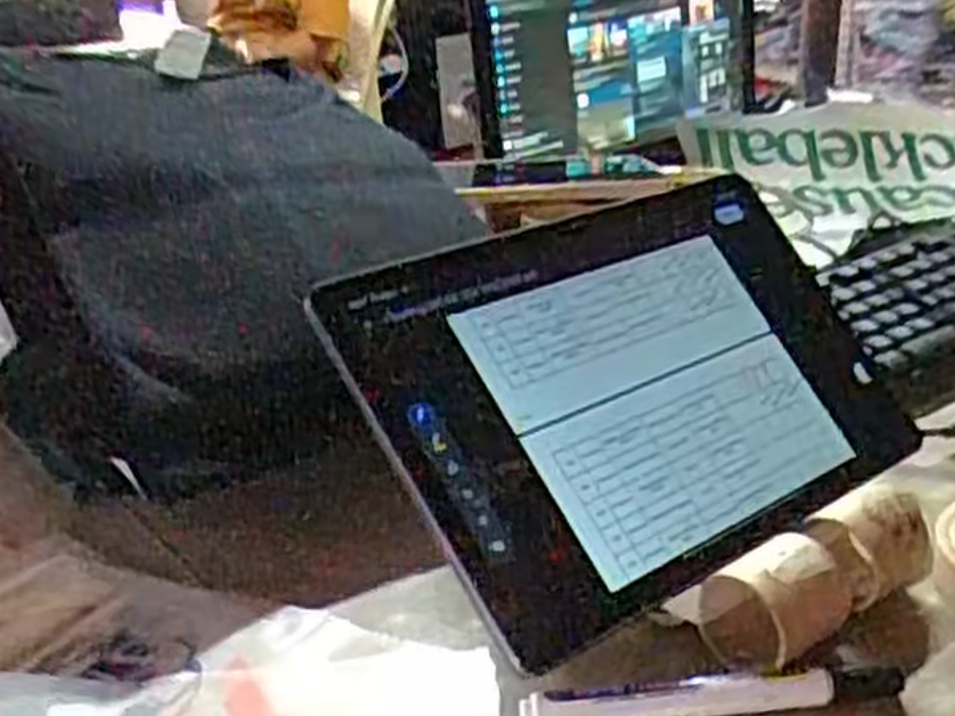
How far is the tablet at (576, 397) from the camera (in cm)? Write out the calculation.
Edge pixels: (412, 499), (812, 269)
Physical span ≈ 19.5 cm
Span in pixels = √((812 − 412)² + (499 − 269)²) = 461 px
Focal length ≈ 1140 px
Depth = focal length × physical span ÷ span in pixels = 1140 × 19.5 ÷ 461 = 48.2 cm
